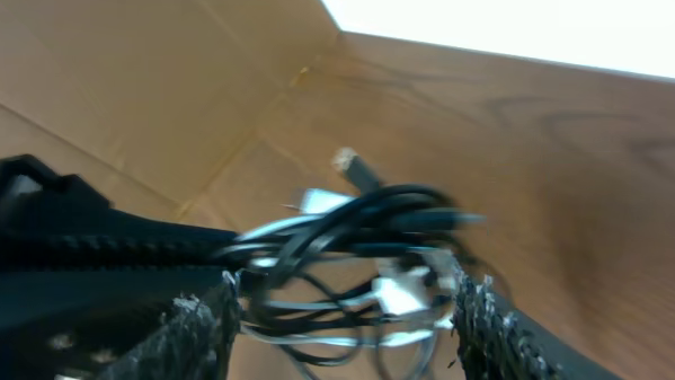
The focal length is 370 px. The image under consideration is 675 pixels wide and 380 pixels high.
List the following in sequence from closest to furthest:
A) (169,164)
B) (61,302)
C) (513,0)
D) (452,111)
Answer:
(61,302), (513,0), (452,111), (169,164)

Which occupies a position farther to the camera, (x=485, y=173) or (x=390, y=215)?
(x=485, y=173)

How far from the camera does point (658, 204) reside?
39.0 cm

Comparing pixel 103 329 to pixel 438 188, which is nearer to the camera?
pixel 103 329

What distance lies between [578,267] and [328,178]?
0.42 meters

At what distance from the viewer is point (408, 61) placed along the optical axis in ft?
2.42

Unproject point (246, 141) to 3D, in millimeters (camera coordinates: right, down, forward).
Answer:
(-229, -122, 917)

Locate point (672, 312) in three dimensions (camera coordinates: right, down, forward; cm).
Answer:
(31.5, 11.6, 34.2)

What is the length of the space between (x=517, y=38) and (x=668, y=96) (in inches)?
8.39

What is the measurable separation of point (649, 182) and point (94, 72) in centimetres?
89.6

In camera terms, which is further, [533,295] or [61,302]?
[533,295]

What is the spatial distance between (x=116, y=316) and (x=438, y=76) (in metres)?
0.66

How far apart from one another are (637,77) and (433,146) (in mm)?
278

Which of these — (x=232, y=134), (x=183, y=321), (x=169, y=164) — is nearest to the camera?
(x=183, y=321)

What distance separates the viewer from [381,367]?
46.1 cm

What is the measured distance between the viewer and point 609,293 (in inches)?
14.72

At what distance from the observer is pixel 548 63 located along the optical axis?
0.55 metres

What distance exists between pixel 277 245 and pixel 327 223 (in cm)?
1.9

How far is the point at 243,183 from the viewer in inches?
32.62

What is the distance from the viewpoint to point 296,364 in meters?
0.53

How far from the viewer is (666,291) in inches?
13.83

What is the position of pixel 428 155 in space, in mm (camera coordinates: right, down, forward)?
(148, -57, 591)

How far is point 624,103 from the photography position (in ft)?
1.52
